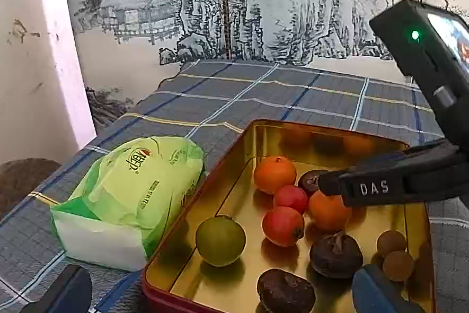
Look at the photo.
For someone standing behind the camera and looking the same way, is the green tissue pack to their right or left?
left

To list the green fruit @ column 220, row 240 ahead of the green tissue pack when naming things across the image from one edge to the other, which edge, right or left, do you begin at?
right

